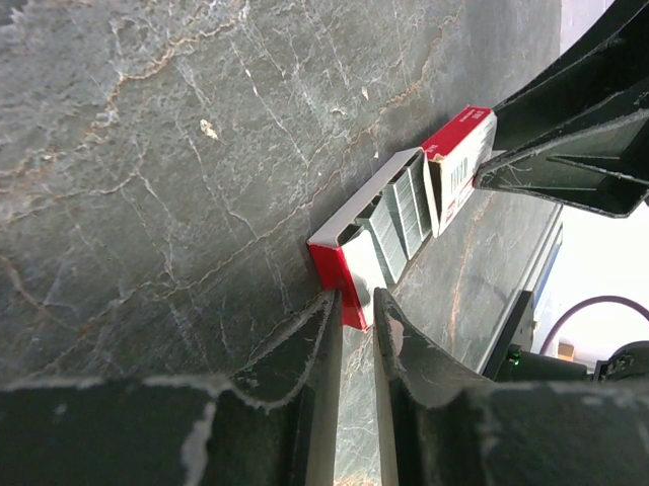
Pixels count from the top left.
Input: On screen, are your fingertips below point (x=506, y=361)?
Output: No
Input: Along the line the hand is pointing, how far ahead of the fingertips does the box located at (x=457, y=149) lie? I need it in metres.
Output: 0.073 m
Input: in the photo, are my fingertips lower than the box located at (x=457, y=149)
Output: Yes
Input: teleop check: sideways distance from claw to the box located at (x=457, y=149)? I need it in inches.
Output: Right: 1.7 in
